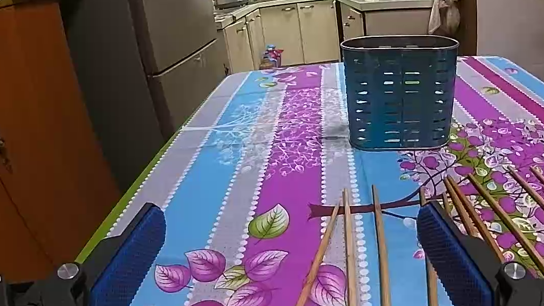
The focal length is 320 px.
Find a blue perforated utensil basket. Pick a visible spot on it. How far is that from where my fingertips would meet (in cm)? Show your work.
Where the fingertips would meet: pixel (288, 195), depth ≈ 13.1 cm
Blue perforated utensil basket: pixel (399, 81), depth ≈ 36.8 cm
Forward = object depth - fingertip depth = 36.8 - 13.1 = 23.7 cm
Right of the fingertips ≈ 13.5 cm
Down from the fingertips ≈ -7.3 cm
Total distance = √(forward² + right² + down²) = √(23.7² + 13.5² + (-7.3)²) = 28.2 cm
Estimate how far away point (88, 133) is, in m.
0.844
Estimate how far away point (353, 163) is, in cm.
39.6
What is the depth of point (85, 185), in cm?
79.5
